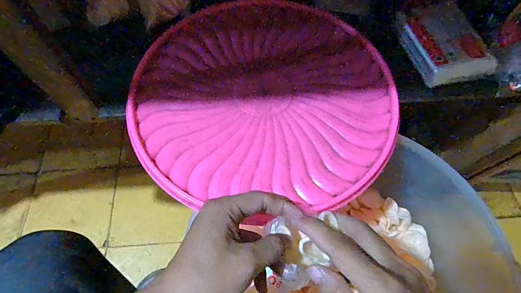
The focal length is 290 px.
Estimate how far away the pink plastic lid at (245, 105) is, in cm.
37.9
